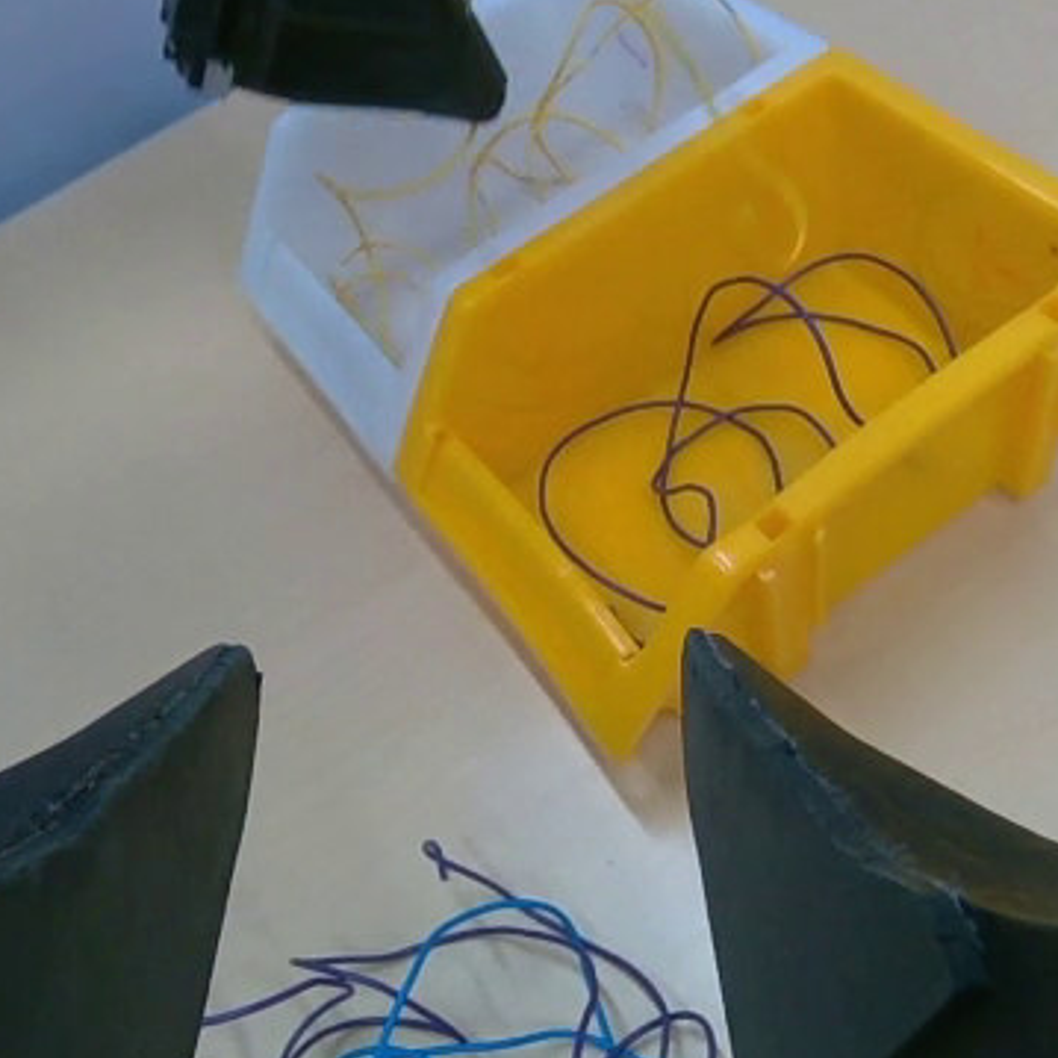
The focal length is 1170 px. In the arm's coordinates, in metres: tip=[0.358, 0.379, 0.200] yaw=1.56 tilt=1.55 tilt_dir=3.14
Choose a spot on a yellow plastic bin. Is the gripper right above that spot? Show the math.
Yellow plastic bin: pixel (570, 331)
Going straight down, the gripper lands at: (647, 1031)
Gap right in the image: about -0.001 m
Gap up in the image: about 0.183 m
Image right, in the arm's axes = (cos(yaw), sin(yaw)) = (cos(1.56), sin(1.56)) = (0.011, 1.000)
Image up, in the arm's axes = (-sin(yaw), cos(yaw)) = (-1.000, 0.011)
Move = gap right * image right + gap up * image up = -0.001 * (0.011, 1.000) + 0.183 * (-1.000, 0.011) = (-0.183, 0.001) m
Target = tip + move = (0.358, 0.379) + (-0.183, 0.001) = (0.175, 0.380) m
Length of the move = sqrt((-0.183)^2 + 0.001^2) = 0.183 m
Lined up (within 0.02 m)? 0.183 >= 0.02, so no
